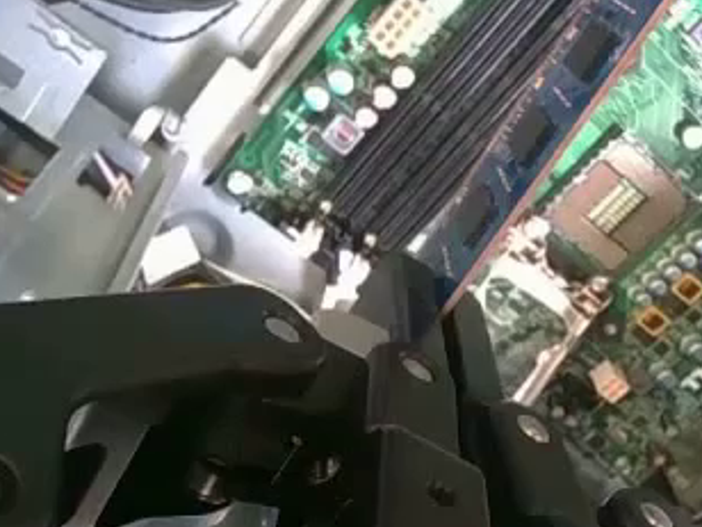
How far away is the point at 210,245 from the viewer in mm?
348

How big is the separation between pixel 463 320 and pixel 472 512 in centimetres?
5.8

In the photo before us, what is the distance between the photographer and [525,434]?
4.57 inches

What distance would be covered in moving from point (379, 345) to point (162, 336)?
0.035 m

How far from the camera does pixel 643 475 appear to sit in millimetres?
385

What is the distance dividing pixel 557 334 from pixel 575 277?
25mm

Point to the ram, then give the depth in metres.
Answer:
(584, 49), 0.157 metres

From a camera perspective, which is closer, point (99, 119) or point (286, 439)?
point (286, 439)

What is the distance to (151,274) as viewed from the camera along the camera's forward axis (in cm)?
30.9

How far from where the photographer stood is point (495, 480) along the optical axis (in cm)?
10.7

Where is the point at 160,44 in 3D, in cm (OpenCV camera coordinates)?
(-6.5, -7.4, 31.9)

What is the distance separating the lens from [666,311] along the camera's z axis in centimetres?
34.8

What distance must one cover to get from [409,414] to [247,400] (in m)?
0.019

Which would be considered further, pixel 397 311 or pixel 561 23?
pixel 561 23

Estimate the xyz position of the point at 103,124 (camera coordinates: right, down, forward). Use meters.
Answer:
(-0.081, -0.045, 0.303)

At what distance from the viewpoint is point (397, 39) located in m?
0.294

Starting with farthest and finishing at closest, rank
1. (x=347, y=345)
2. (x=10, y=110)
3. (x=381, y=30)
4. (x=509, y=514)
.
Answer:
(x=381, y=30), (x=10, y=110), (x=347, y=345), (x=509, y=514)

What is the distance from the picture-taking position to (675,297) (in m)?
0.346
